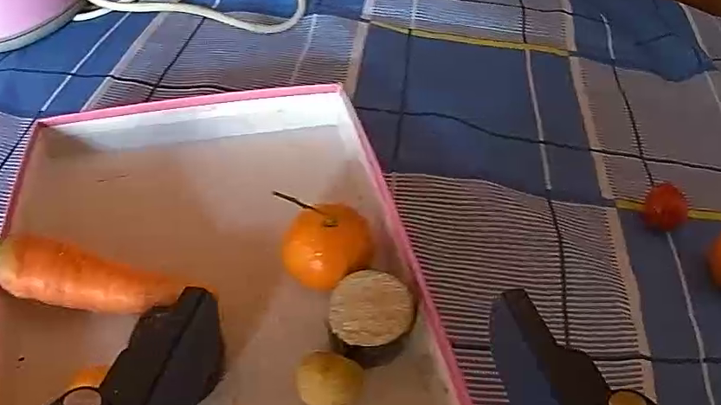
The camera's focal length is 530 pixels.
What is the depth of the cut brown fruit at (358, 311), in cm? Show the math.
Physical span ≈ 3.5 cm
Edge pixels: (329, 297), (408, 336)
Apparent span = √((408 − 329)² + (336 − 297)²) = 88 px
Distance from the camera = focal length × physical span / apparent span = 530 × 3.5 / 88 = 21.1 cm
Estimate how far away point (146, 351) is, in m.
0.089
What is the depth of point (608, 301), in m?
0.242
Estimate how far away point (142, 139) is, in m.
0.300
